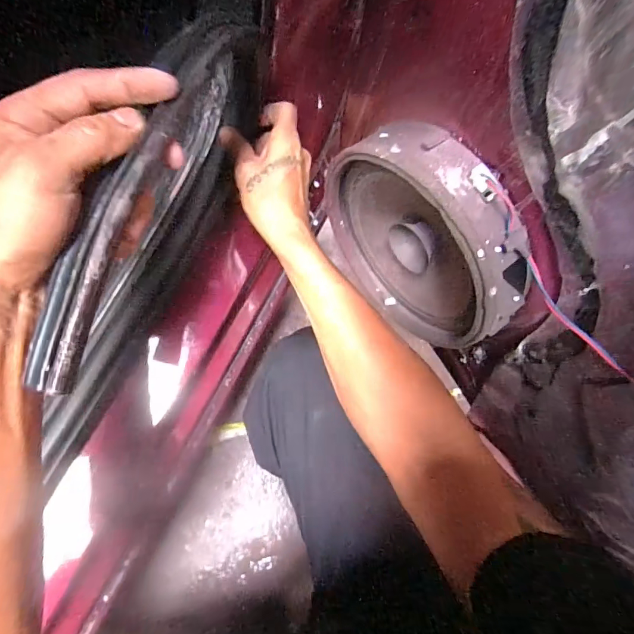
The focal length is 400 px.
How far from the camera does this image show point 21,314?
20.9 cm

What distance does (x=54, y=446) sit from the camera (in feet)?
1.228

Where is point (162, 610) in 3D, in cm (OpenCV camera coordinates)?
(-26.4, 50.1, 67.8)

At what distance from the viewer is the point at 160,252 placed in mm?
417

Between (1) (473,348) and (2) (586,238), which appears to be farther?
(1) (473,348)

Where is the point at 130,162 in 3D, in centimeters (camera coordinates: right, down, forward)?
(-10.2, -8.4, 21.7)

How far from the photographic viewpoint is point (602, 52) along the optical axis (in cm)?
14.6

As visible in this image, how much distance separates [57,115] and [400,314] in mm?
285

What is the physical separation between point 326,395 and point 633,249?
29.1cm

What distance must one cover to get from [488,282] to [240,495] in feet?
2.141

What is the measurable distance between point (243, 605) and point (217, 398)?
0.471 metres

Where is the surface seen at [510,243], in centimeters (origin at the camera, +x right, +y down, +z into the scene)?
(11.0, -4.2, 22.5)

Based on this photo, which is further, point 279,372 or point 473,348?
point 279,372

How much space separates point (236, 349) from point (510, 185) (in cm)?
34.1

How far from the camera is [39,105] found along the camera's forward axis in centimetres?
20.3

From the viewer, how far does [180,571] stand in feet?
2.272

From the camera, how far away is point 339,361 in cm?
36.1

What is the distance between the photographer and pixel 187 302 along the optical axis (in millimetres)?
438

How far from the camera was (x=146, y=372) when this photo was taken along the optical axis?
423mm

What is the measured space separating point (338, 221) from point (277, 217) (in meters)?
0.059

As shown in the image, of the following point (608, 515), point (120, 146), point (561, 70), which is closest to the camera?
point (561, 70)

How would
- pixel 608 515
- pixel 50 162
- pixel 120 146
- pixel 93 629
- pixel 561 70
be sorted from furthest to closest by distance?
pixel 93 629 > pixel 608 515 > pixel 120 146 > pixel 50 162 > pixel 561 70

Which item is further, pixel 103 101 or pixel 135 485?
pixel 135 485
